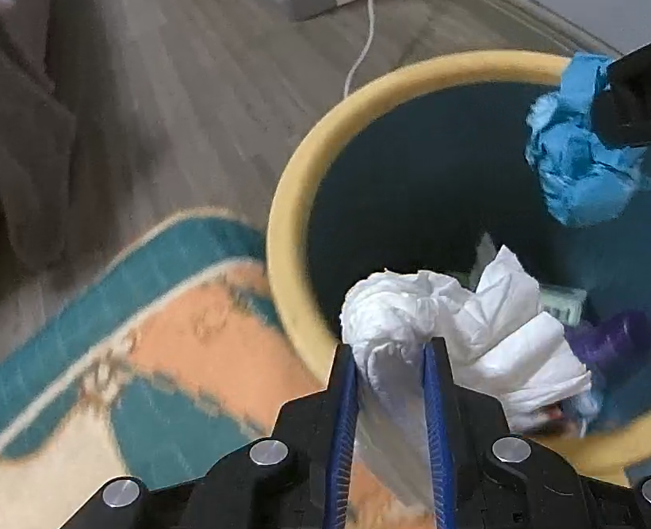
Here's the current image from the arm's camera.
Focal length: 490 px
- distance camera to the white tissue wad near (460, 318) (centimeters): 13.1
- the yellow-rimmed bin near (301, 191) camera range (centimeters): 24.6
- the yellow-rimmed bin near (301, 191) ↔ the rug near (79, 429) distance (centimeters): 17.9
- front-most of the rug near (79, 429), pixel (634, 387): rug near (79, 429)
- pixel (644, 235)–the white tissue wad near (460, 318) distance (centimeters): 24.1
